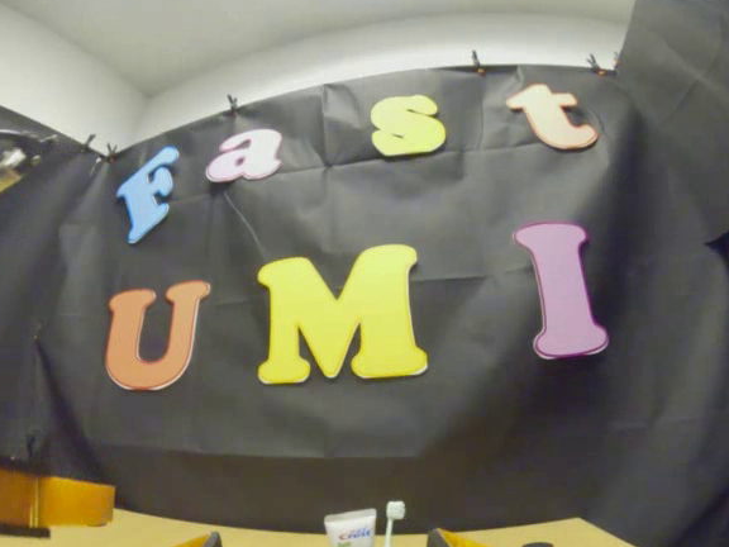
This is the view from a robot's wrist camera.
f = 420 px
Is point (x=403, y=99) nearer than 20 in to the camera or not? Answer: no
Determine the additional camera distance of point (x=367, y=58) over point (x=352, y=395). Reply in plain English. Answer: It's 42.7 in deeper.
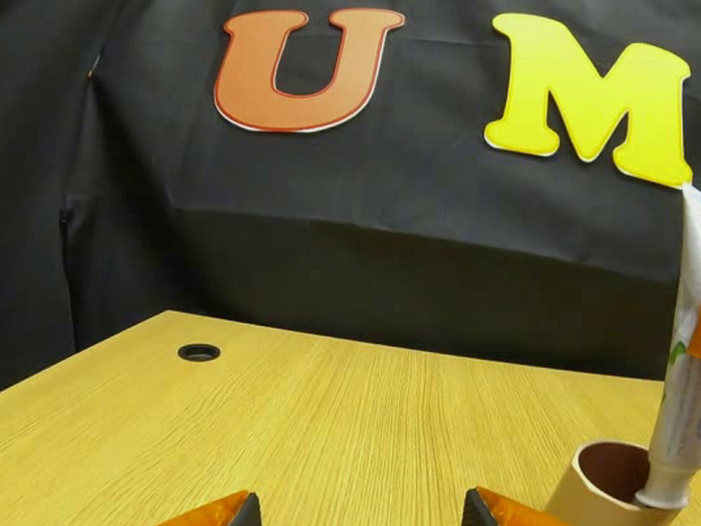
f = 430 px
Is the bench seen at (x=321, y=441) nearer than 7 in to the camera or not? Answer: no
